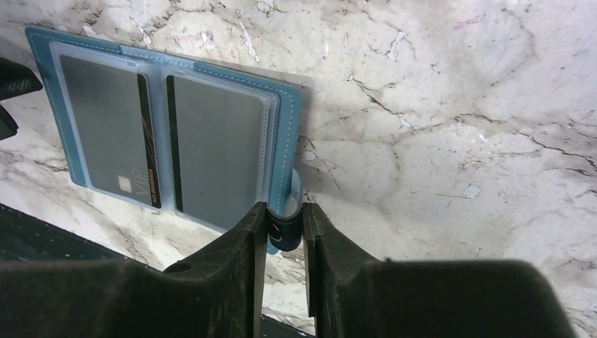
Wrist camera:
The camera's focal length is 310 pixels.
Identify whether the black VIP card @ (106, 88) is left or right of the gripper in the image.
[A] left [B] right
A
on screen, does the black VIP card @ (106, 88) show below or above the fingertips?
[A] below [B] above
B
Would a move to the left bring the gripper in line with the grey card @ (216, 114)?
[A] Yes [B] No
A
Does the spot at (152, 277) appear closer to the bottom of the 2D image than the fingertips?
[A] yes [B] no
A
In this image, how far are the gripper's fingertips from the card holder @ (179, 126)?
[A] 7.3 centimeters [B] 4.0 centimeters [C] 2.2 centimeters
A
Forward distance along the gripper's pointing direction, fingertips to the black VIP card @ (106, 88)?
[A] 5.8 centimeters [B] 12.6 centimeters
A
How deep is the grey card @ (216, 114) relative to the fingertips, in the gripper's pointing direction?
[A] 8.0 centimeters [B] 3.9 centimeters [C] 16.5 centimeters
B
